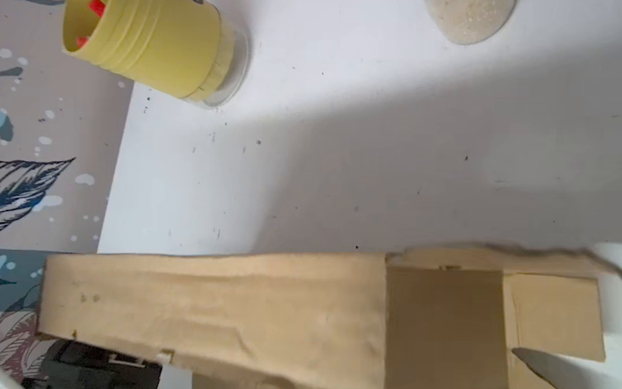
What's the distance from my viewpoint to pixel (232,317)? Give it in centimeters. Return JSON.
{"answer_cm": 15.8}

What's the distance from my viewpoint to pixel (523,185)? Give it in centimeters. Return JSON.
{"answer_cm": 26.1}

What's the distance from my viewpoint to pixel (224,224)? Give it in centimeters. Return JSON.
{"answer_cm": 46.7}

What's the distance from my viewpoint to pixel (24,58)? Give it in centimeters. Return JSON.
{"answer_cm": 63.3}

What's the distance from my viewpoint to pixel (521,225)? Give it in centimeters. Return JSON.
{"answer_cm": 25.8}

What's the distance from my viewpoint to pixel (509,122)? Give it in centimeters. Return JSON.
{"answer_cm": 27.6}

